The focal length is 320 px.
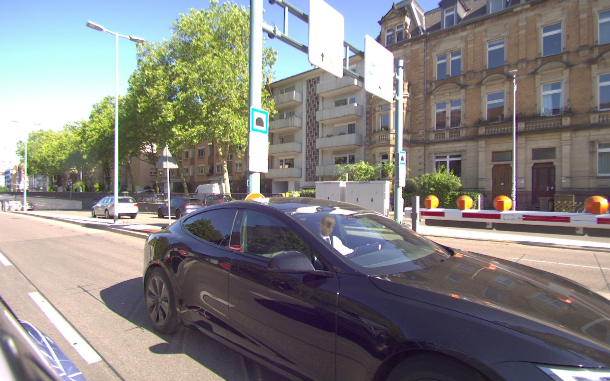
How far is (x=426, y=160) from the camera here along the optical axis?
2640 centimetres

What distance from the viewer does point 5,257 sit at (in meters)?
7.34

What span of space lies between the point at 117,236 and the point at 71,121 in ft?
234

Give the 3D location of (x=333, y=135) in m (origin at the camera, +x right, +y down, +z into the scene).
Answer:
(3.23, -5.12, 31.07)

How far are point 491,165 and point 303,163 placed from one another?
18.1 metres

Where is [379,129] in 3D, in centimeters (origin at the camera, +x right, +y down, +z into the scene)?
(680, -499, 2724)

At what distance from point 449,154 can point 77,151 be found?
63.6m

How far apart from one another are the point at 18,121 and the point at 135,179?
38815 millimetres

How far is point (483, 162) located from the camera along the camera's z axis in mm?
23306

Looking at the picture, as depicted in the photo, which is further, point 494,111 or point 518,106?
point 494,111

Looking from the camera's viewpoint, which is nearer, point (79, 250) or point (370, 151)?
point (79, 250)

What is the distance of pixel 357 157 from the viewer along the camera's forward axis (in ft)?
101

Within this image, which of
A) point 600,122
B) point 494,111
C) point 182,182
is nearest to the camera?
point 600,122

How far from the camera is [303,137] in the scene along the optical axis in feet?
116

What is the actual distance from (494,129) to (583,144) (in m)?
5.06

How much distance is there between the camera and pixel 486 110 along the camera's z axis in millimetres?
23678

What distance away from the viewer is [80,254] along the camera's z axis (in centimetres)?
766

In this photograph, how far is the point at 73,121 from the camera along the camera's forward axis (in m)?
65.5

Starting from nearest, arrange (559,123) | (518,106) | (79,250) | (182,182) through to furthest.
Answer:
(79,250) < (559,123) < (518,106) < (182,182)

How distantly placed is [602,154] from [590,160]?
2.96 ft

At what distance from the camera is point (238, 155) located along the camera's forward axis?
4382cm

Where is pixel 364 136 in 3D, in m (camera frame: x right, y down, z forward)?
(6.18, -4.90, 30.32)

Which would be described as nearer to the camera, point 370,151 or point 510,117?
point 510,117
